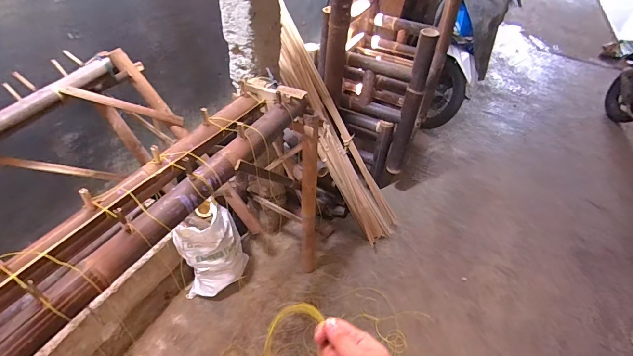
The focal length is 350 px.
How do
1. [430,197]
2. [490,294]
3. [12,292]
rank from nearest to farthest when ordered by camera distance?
[12,292], [490,294], [430,197]

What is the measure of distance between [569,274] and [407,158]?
1.054 m

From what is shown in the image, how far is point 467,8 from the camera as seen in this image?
6.777ft

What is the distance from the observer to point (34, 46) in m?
1.190

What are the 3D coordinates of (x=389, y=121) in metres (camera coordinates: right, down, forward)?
(0.364, -0.280, 1.743)

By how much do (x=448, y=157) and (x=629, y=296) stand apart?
112.8 cm

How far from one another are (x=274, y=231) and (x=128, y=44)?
1.085m

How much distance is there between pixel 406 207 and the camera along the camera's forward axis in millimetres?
1981

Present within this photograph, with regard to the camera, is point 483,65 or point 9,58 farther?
point 483,65

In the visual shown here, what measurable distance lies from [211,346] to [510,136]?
226.9 cm

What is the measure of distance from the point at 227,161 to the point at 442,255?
132.3 centimetres

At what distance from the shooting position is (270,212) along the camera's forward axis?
1.741 metres

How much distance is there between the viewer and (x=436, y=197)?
202.3cm

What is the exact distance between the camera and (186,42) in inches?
68.92

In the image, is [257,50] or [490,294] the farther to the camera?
[490,294]

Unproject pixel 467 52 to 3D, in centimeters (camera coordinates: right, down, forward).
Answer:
(91.6, -76.4, 214.0)

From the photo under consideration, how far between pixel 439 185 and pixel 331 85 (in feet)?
3.010

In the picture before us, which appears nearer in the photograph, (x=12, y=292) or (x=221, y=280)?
(x=12, y=292)

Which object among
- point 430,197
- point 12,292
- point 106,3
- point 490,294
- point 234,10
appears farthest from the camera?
point 430,197

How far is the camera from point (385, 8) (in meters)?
2.404

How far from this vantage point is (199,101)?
194.0 cm

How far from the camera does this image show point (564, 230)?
6.386ft

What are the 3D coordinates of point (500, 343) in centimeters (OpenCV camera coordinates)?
(78.4, 70.9, 149.1)
